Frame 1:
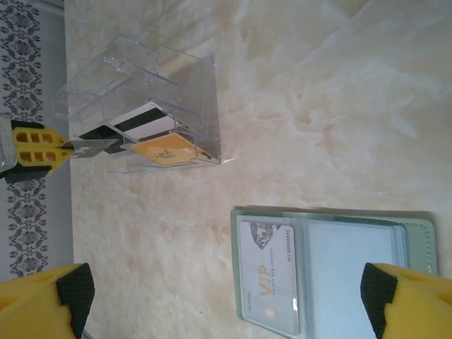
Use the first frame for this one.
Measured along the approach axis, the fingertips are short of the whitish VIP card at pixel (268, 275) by 10.2 centimeters.
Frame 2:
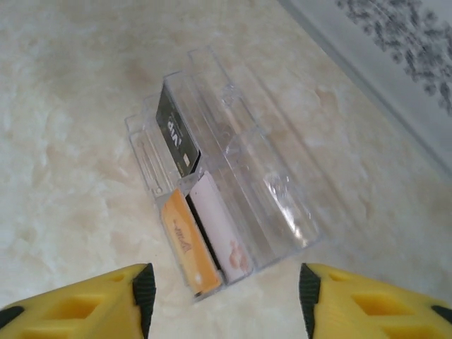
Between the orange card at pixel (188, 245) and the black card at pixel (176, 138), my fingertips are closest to the orange card.
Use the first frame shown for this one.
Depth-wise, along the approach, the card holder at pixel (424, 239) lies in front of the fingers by 5.8 centimeters.
